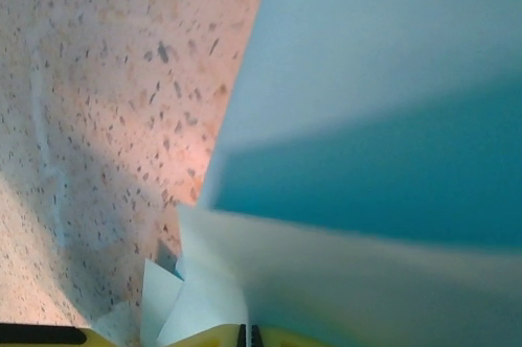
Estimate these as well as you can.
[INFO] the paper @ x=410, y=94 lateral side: right
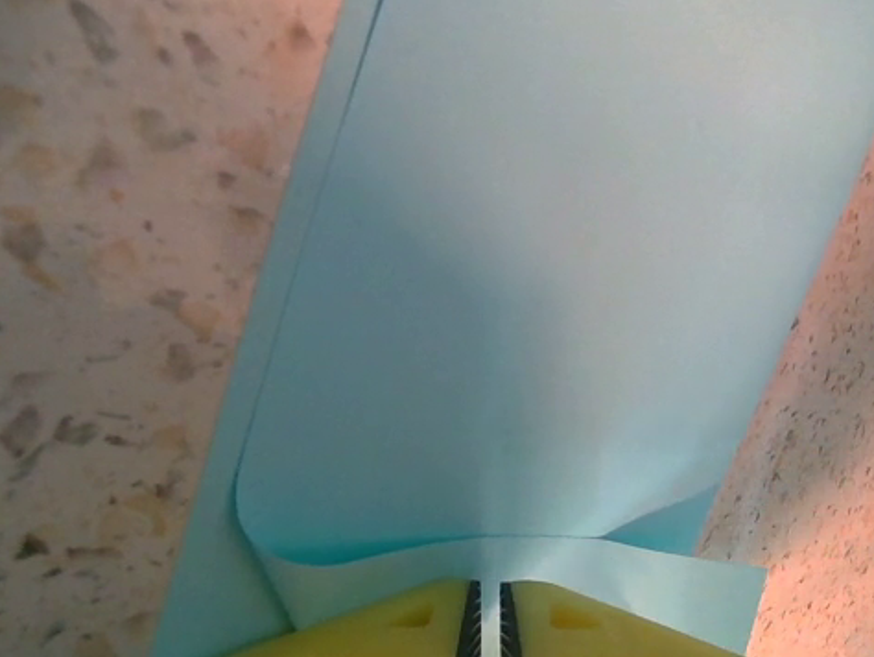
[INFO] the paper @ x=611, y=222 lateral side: right
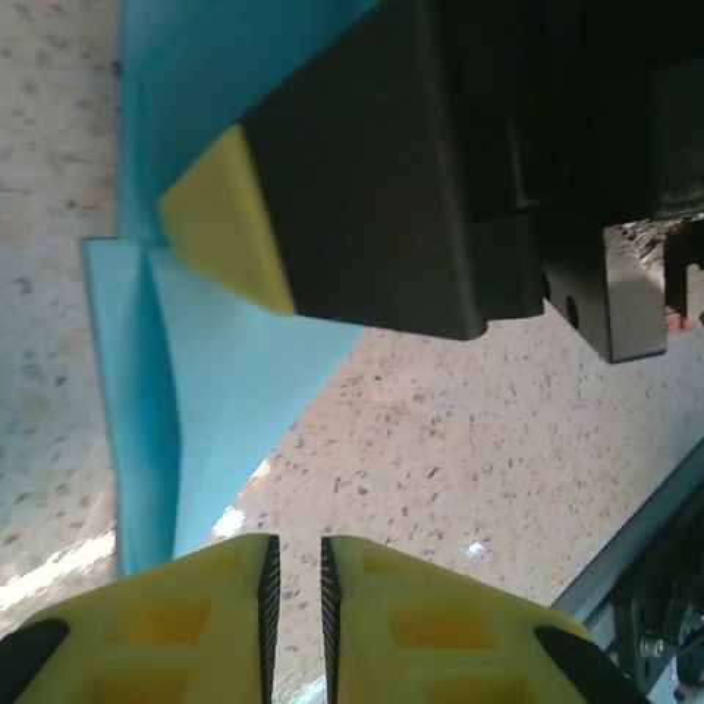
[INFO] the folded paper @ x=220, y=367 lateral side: left
